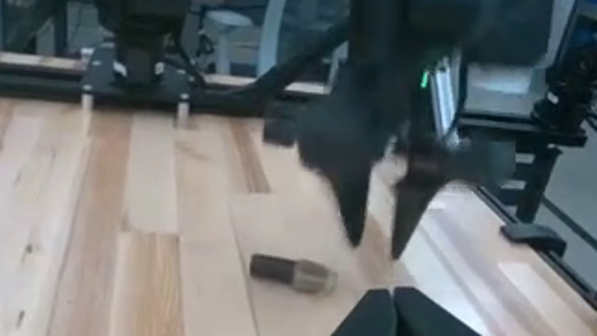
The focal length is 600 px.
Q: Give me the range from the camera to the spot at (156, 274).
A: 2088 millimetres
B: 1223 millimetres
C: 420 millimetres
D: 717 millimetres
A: C: 420 millimetres
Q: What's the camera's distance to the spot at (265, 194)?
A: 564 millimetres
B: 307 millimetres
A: A: 564 millimetres
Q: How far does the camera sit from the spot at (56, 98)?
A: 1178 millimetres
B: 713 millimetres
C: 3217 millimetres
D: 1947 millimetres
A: B: 713 millimetres
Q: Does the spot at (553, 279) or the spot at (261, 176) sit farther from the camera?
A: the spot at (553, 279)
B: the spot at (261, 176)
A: B: the spot at (261, 176)
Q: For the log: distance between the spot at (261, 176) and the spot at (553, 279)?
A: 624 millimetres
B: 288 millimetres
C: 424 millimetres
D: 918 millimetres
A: B: 288 millimetres
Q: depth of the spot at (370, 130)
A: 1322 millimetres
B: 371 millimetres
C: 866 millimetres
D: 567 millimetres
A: B: 371 millimetres
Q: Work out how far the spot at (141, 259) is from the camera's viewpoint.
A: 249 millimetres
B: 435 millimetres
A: B: 435 millimetres
